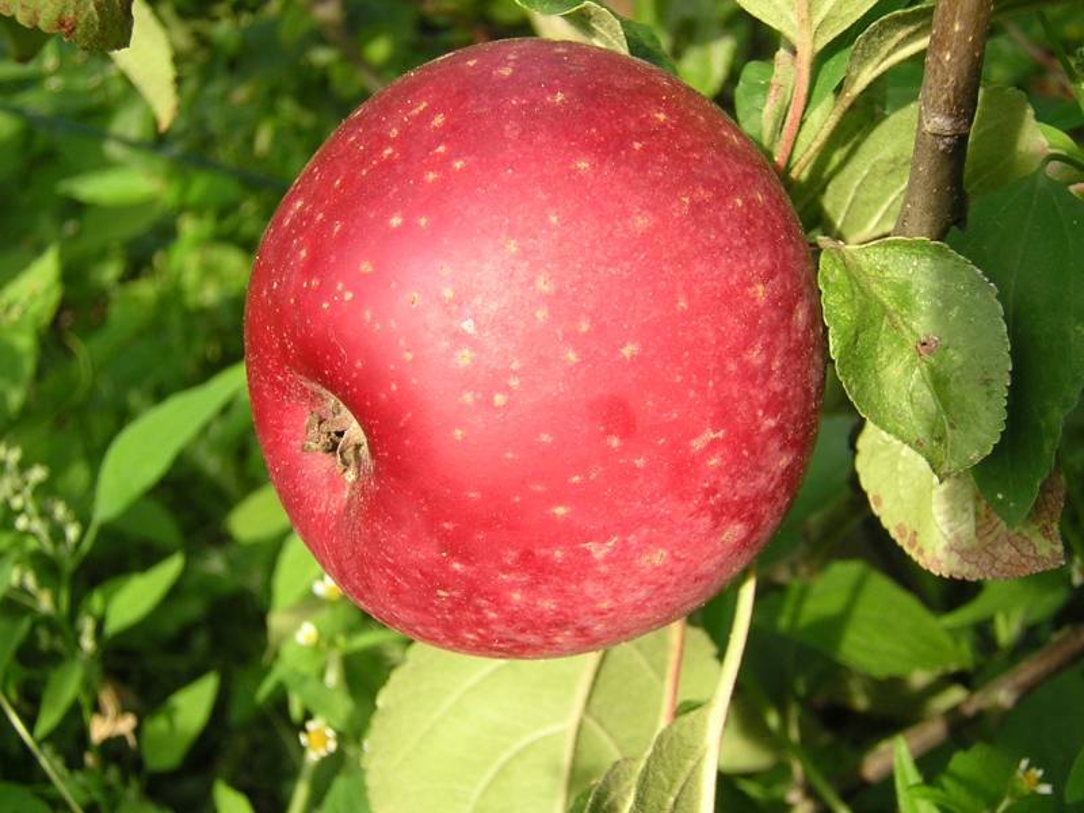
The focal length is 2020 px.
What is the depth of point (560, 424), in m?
0.255
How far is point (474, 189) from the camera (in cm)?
25.9
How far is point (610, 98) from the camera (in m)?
0.268
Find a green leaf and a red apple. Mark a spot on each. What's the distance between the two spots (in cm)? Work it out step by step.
Green leaf: at (918, 346), depth ≈ 25.9 cm
Red apple: at (533, 348), depth ≈ 25.3 cm
Gap in the image plane ≈ 4.9 cm
Depth gap = 25.9 − 25.3 = 0.6 cm
Straight-line distance = √(gap in the image plane² + depth gap²) = √(4.9² + 0.6²) = 4.9 cm
